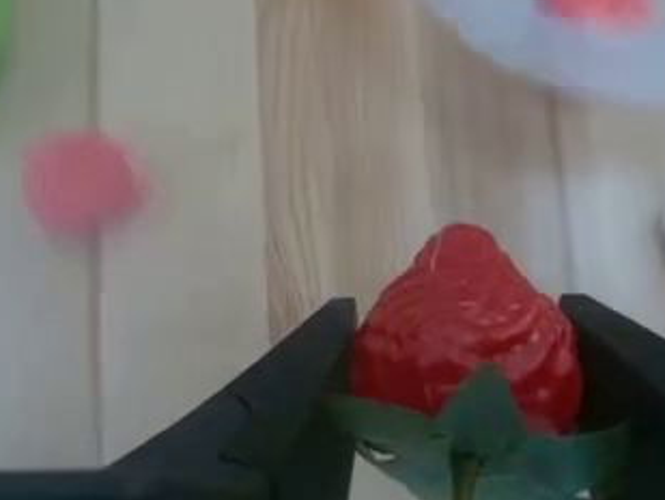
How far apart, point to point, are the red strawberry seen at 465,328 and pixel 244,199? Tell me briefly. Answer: Roughly 110 millimetres in a straight line.
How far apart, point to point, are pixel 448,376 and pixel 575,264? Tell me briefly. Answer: Roughly 104 millimetres in a straight line.
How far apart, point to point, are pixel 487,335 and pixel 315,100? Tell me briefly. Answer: Roughly 117 millimetres in a straight line.
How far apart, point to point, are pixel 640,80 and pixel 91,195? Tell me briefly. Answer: Roughly 128 millimetres in a straight line.
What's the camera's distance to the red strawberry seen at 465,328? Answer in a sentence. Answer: I'd say 86 millimetres.
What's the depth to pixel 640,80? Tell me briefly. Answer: Close to 136 millimetres.
